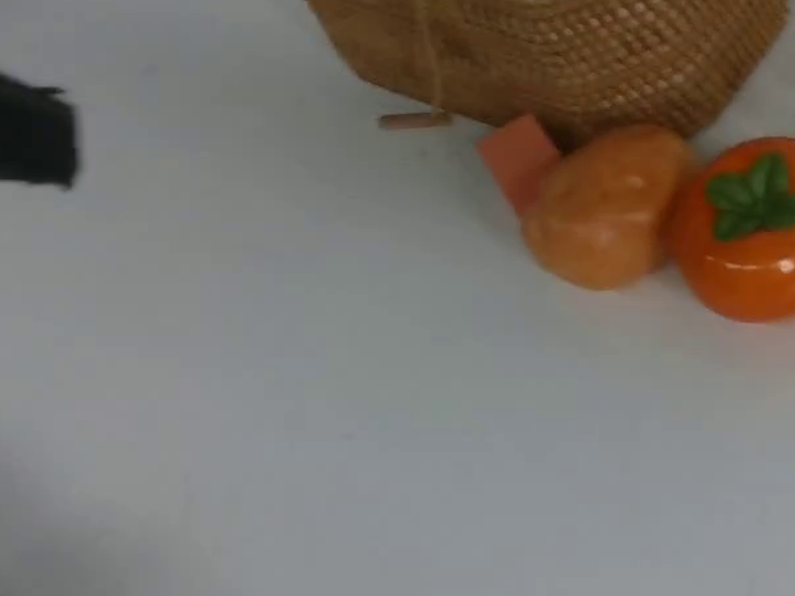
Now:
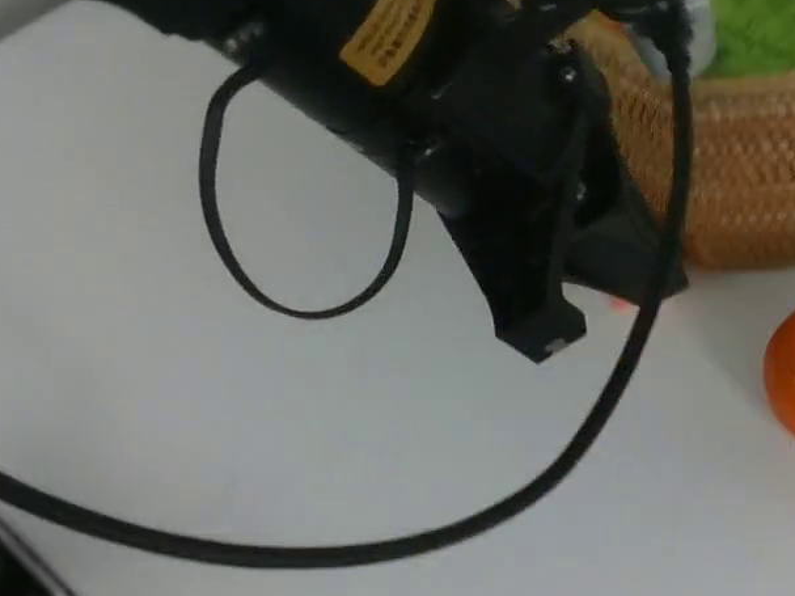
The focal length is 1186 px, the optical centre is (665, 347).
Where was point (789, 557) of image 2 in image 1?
[746, 437]
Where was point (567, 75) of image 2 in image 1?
moved
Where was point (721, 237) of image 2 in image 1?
[608, 122]
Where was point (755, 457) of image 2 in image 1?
[690, 343]
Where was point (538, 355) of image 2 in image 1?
moved
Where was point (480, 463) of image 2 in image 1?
[417, 419]
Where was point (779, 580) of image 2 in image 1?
[742, 463]
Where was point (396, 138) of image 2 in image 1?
moved
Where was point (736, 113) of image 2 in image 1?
out of view
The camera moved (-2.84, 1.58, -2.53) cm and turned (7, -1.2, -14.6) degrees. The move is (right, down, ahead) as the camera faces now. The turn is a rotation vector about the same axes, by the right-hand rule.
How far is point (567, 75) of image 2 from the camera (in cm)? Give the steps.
In image 1: it moved, so can't triangulate
Depth by eye ≈ 37.6 cm
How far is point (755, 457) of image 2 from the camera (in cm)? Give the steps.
In image 1: (690, 343)
Lens distortion: small
Corrected for the turn = (690, 343) rotated by (-7, 1.2, 14.6) degrees = (697, 497)
Parallax in x = 697 − 755 = -58 px
Pixels from centre = 697 − 665 = 32 px
Depth = (focal length × move right − pixels from centre × move ahead) / parallax = (1186 × (-2.84) − 32 × (-2.53)) / (-58) = (-3368.24 − (-80.96)) / (-58) = -3287.28 / (-58) = 56.7 cm
